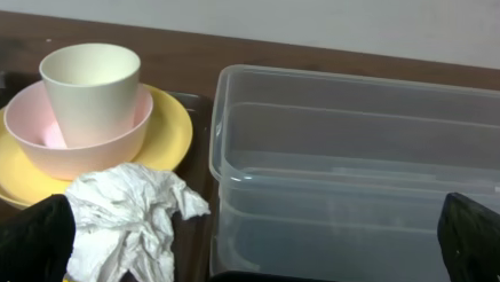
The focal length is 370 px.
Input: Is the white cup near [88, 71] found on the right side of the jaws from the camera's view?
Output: no
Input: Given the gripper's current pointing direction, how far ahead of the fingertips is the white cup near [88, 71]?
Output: 8.9 in.
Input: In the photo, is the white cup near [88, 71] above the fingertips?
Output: Yes.
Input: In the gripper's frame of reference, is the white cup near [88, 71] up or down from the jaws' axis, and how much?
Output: Down by 1.9 in.
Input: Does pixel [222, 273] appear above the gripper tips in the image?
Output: No.
